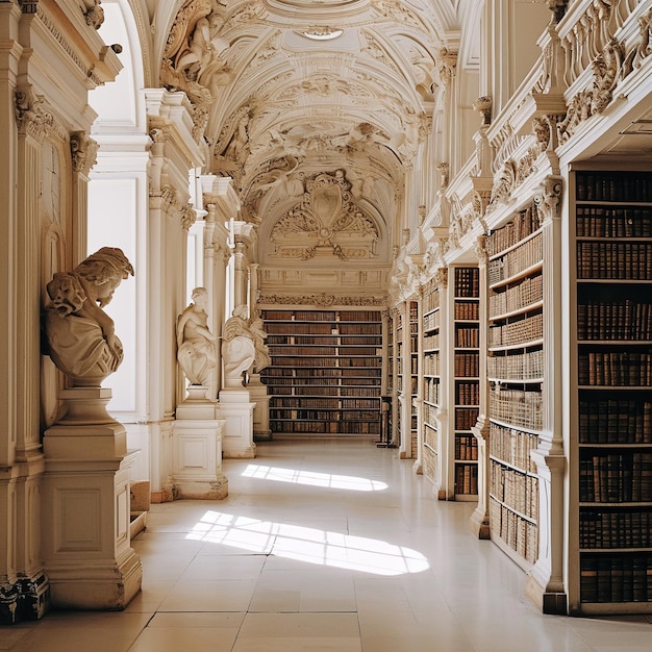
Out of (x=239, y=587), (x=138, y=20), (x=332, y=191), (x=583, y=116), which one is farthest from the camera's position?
(x=332, y=191)

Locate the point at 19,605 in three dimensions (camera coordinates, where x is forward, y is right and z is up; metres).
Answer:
(5.19, -1.94, -1.77)

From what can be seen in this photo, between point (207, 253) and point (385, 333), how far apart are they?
792cm

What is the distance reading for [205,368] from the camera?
10.8 meters

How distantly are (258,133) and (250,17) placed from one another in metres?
5.33

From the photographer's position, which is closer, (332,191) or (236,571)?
(236,571)

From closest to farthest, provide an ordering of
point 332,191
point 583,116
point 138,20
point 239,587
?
point 583,116 → point 239,587 → point 138,20 → point 332,191

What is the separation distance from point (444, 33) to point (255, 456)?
8.61 meters

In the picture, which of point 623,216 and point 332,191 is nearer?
point 623,216

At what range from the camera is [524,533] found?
22.5ft

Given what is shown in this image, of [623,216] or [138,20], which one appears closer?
[623,216]

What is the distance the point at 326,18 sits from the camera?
13453mm

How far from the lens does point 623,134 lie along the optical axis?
5047mm

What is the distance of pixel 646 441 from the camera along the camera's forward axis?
5715 mm

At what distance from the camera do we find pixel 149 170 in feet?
33.0

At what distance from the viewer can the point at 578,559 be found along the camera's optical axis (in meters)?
5.61

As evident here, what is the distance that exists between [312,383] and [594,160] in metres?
16.6

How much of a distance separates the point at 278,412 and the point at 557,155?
16620mm

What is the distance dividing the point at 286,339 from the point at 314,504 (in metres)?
12.0

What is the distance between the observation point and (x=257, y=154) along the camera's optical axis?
65.8 feet

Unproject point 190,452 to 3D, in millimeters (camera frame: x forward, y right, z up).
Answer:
(10695, -1776, -1654)

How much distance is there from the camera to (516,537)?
7121 millimetres

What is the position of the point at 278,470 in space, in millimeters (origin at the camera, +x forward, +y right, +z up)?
(13719, -794, -2418)
